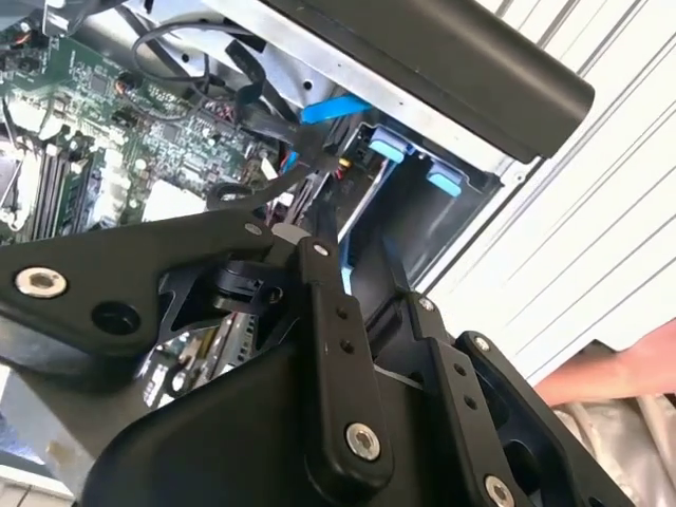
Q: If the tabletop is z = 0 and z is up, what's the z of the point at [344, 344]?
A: 27.4 cm
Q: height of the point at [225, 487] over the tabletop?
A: 30.6 cm
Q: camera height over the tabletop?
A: 33.5 cm
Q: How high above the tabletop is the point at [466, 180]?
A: 14.7 cm
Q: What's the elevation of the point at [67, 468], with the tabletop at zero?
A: 30.4 cm
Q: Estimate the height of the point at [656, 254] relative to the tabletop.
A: 0.0 cm
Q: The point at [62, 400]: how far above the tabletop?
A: 29.7 cm
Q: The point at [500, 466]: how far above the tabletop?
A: 29.3 cm
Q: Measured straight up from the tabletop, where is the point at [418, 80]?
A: 16.2 cm
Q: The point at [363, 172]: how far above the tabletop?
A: 14.4 cm
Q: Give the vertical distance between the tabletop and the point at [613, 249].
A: 0.0 cm
